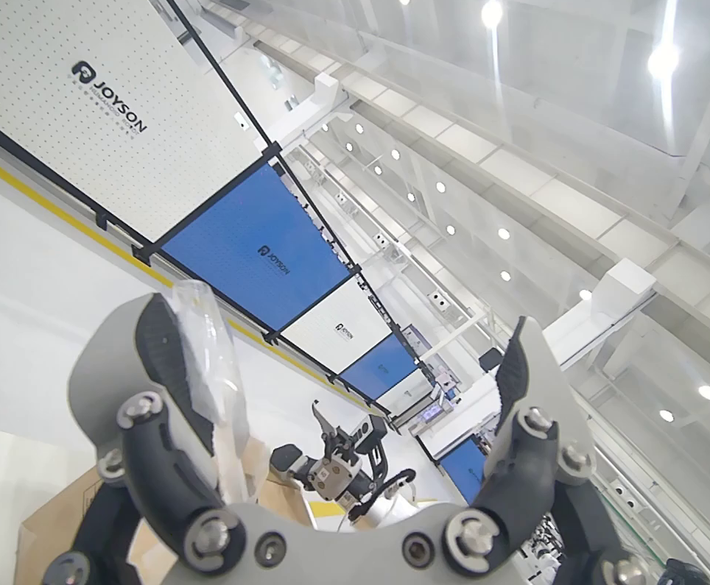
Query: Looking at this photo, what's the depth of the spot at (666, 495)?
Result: ~9.309m
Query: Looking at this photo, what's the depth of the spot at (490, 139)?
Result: ~10.174m
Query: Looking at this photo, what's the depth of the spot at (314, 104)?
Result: ~12.640m
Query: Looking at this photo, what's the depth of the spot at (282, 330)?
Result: ~3.373m
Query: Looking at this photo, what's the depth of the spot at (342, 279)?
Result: ~3.321m
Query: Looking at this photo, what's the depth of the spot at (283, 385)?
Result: ~2.962m
